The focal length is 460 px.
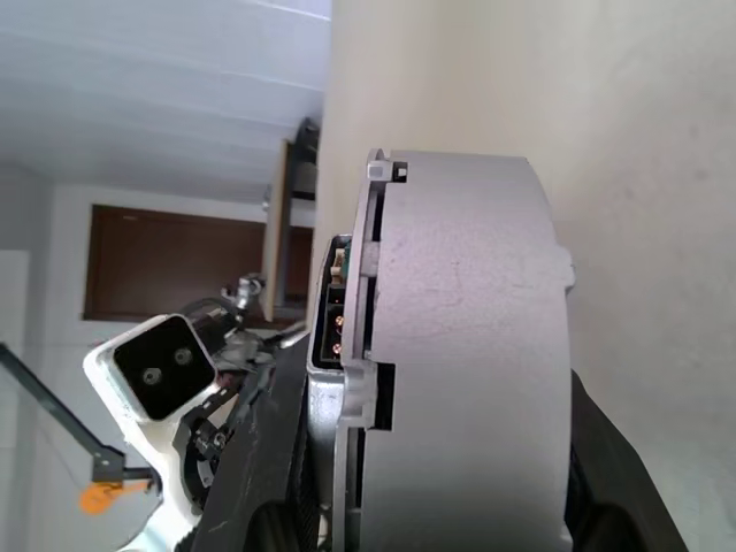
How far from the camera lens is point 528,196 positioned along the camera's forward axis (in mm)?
75

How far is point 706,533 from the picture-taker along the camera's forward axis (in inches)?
3.80

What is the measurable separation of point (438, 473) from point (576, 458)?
0.023m

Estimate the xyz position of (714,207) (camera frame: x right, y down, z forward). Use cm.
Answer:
(7.9, -1.5, 10.2)

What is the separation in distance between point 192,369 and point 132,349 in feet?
0.098

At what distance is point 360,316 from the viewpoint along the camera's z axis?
0.067 meters

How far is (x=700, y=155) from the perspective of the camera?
0.348 feet

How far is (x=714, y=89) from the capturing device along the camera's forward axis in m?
0.105

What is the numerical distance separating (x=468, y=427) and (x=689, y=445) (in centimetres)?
7.5

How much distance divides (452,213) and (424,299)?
1.6 cm

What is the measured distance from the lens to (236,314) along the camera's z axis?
0.299 m

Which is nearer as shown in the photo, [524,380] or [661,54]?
[524,380]

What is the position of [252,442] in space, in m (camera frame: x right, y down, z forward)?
(-0.016, 0.025, 0.066)

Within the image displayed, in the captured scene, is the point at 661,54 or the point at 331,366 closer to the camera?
the point at 331,366

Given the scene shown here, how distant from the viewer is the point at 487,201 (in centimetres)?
7.4

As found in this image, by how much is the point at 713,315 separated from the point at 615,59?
82mm

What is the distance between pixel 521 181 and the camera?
0.078 metres

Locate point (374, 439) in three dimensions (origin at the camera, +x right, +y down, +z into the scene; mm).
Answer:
(1, 22, 60)

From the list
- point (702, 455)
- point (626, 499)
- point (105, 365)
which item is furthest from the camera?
point (105, 365)

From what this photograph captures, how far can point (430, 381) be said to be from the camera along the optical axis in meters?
0.062

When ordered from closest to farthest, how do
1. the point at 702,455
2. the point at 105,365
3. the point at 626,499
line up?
the point at 626,499 < the point at 702,455 < the point at 105,365

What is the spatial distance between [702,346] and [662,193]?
39mm
